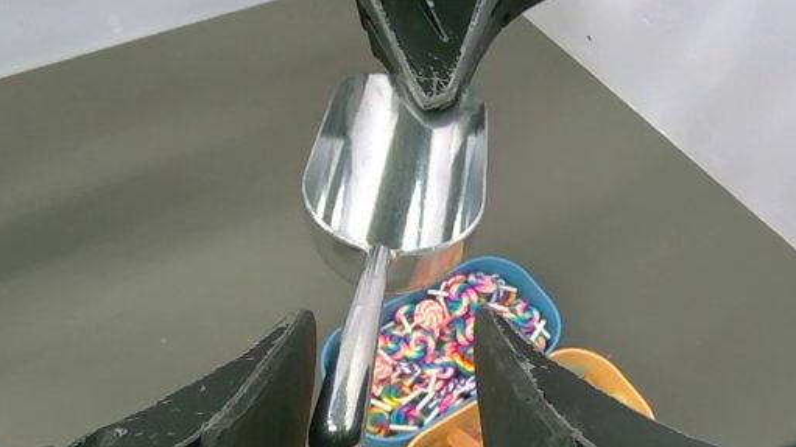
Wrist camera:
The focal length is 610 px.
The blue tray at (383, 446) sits 32 centimetres from the gripper's fingertips.
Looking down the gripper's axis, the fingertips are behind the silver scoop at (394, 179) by 7 centimetres.
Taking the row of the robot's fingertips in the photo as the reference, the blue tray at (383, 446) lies below it.
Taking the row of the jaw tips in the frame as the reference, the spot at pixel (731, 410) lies below it.
